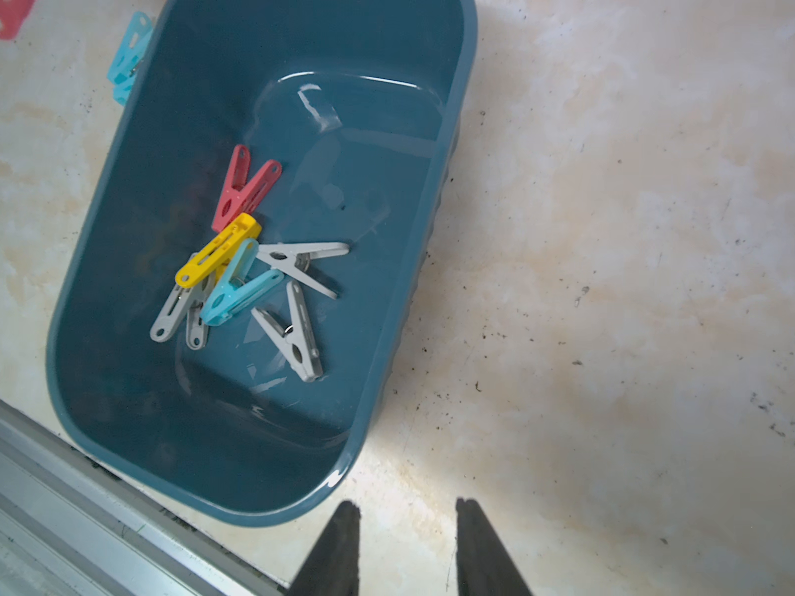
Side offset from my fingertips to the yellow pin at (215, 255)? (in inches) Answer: Estimate: 4.6 inches left.
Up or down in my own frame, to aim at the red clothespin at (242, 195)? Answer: Up, toward the red clothespin at (242, 195).
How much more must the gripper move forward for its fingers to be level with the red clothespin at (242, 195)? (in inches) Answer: 6.0 inches forward.
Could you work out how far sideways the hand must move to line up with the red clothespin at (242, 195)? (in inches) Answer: Just about 4.2 inches left.
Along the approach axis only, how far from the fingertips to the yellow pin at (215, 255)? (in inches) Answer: Still 4.9 inches.
